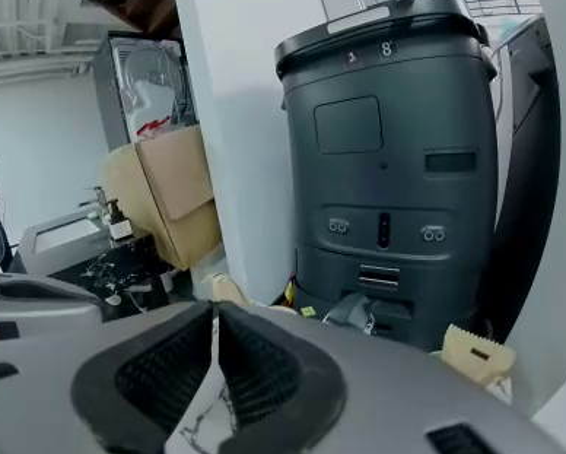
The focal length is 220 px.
i need the depth for the spot at (366, 98)
Options: 0.448m | 0.101m | 0.213m | 0.943m
=> 0.448m
Does the spot at (80, 121) appear closer to the camera than the spot at (349, 95) in this picture?
Options: No | Yes
=> No
Pick the farther one: the spot at (336, 165) or the spot at (371, 295).
Options: the spot at (336, 165) | the spot at (371, 295)
=> the spot at (371, 295)
distance the spot at (80, 121) and the spot at (336, 165)
Options: 3.196m | 6.648m
=> 3.196m
Guess how far the spot at (108, 273) is from the lens.
Options: 0.540m | 1.015m
=> 0.540m
Straight-line distance, the spot at (366, 98) to the spot at (37, 264)?
Options: 1.054m | 6.834m | 3.665m | 1.966m
=> 1.054m
Along the viewing direction, how far away is the spot at (37, 264)?
Options: 0.428m | 0.205m
=> 0.428m
